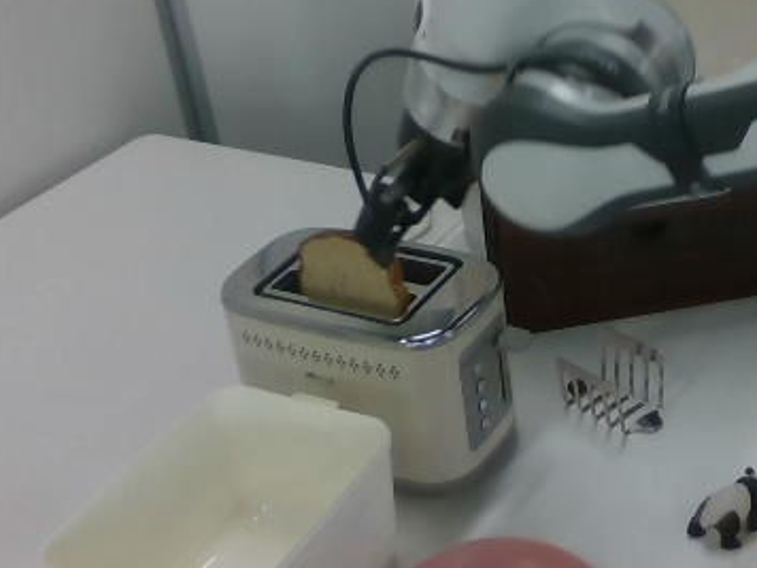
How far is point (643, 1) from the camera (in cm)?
81.6
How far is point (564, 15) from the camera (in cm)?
80.9
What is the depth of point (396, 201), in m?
0.96
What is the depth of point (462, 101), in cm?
87.1
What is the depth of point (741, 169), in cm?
71.4
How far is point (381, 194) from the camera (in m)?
0.96
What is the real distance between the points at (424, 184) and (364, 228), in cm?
6.3
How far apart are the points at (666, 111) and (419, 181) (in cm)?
29.6
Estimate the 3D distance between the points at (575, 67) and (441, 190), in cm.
23.3
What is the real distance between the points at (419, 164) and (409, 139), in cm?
2.0
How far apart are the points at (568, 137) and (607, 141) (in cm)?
2.4
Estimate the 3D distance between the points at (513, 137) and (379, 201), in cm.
22.2
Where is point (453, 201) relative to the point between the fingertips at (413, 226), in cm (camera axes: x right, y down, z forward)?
3.3, -2.3, 1.9
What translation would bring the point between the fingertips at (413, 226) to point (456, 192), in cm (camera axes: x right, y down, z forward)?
3.5, -2.9, 1.0
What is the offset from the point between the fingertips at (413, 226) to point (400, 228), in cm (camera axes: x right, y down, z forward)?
-0.4, 0.6, -7.4
